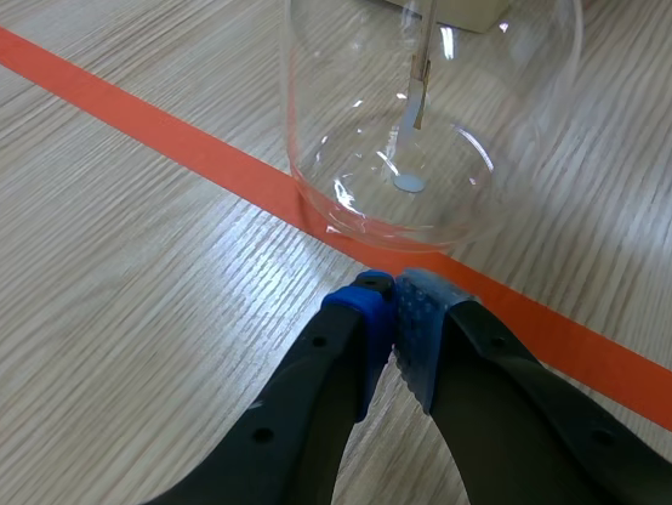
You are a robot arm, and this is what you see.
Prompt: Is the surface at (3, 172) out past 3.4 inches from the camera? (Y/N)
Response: Y

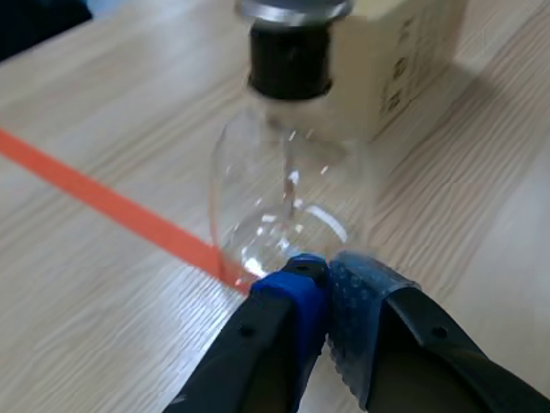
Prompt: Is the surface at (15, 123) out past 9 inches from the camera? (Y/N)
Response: Y

